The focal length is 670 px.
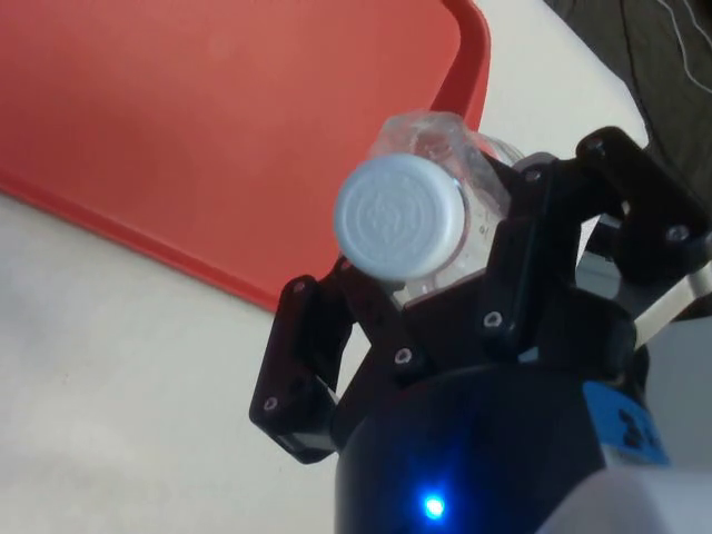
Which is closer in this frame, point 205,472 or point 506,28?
point 205,472

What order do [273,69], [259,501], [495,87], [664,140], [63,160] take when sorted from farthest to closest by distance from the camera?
[664,140] → [495,87] → [259,501] → [273,69] → [63,160]

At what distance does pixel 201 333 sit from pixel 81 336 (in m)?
0.074

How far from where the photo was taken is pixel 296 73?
17.14 inches

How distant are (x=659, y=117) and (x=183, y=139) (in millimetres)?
1866

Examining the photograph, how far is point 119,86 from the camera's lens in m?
0.376

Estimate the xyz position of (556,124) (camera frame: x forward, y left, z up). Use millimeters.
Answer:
(589, -172, 134)

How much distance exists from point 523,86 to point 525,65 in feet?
0.054

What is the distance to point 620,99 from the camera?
63.1 centimetres

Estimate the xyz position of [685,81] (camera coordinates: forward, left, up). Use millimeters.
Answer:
(1985, -952, 573)

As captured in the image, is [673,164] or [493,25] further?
[673,164]

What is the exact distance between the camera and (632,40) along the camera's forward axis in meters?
1.806

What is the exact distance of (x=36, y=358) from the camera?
38.6 cm

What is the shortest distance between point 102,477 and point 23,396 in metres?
0.076

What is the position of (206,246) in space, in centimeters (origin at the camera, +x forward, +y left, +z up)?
(42.7, 9.6, 2.0)

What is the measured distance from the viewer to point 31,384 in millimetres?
388

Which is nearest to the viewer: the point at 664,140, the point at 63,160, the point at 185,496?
the point at 63,160

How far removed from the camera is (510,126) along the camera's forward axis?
55.7 cm

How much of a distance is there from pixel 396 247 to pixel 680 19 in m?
2.072

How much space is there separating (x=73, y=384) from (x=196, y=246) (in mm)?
108

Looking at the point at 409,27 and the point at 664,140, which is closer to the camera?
the point at 409,27

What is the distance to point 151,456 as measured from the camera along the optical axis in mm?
442

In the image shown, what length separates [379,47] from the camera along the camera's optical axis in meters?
0.466
